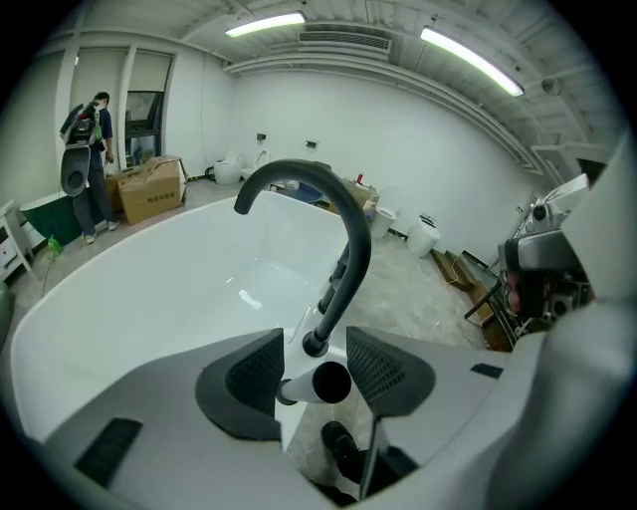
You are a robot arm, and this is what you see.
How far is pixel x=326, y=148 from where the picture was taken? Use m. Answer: about 2.32 m
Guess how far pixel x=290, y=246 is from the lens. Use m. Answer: about 1.01 m
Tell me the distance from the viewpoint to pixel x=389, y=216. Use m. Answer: about 2.22 m
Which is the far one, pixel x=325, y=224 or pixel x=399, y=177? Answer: pixel x=399, y=177
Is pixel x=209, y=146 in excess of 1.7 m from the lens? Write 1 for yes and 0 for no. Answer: 1
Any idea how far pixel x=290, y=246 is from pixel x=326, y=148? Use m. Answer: about 2.31 m
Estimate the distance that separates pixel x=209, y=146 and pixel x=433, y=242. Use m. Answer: about 4.72 m
